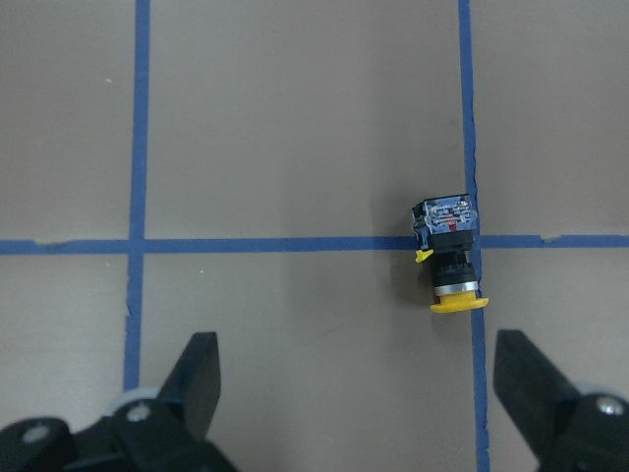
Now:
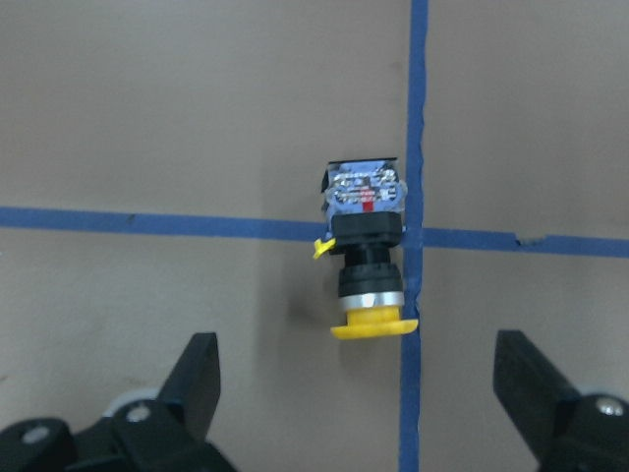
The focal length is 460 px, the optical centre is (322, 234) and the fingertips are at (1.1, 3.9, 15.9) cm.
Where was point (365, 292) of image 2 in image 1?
[454, 282]
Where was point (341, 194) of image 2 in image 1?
[435, 220]
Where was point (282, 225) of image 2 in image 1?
[388, 239]
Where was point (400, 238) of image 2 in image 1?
[472, 245]
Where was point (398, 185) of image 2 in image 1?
[471, 212]
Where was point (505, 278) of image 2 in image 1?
[536, 266]
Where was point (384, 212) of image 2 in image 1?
[464, 230]
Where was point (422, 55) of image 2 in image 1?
[471, 113]
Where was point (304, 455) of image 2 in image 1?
[410, 389]
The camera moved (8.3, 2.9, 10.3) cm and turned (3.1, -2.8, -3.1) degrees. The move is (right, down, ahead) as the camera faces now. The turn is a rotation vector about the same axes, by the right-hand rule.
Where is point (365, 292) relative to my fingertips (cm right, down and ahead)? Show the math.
Match in image 1: (454, 282)
Lens distortion: small
With the camera's turn undone = (454, 282) rotated by (-3.1, 2.8, 3.1) degrees = (476, 316)
Shift in x = 476 - 365 = 111 px
Pixels from centre = 476 - 322 = 154 px
Depth = (focal length * move right - pixels from centre * move ahead) / shift = (460 * 8.3 - 154 * 10.3) / 111 = (3818 - 1586.2) / 111 = 2231.8 / 111 = 20.1 cm
Right of the camera = (x - centre x) * depth / focal length = (365 - 322) * 20.1 / 460 = 1.9 cm
Down from the camera = (y - centre y) * depth / focal length = (292 - 234) * 20.1 / 460 = 2.5 cm
From the fingertips = (right, down, depth) - fingertips = (1.9, 2.5, 20.1) - (1.1, 3.9, 15.9) = (0.8, -1.4, 4.2) cm
If I closed now, would that point be between the fingertips? no
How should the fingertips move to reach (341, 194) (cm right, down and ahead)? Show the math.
Match in image 1: (435, 220)
Lens distortion: small
With the camera's turn undone = (435, 220) rotated by (-3.1, 2.8, 3.1) degrees = (459, 252)
Shift in x = 459 - 341 = 118 px
Pixels from centre = 459 - 322 = 137 px
Depth = (focal length * move right - pixels from centre * move ahead) / shift = (460 * 8.3 - 137 * 10.3) / 118 = (3818 - 1411.1) / 118 = 2406.9 / 118 = 20.4 cm
Right of the camera = (x - centre x) * depth / focal length = (341 - 322) * 20.4 / 460 = 0.8 cm
Down from the camera = (y - centre y) * depth / focal length = (194 - 234) * 20.4 / 460 = -1.8 cm
From the fingertips = (right, down, depth) - fingertips = (0.8, -1.8, 20.4) - (1.1, 3.9, 15.9) = (-0.3, -5.7, 4.5) cm
If I closed now, would that point be between the fingertips? no
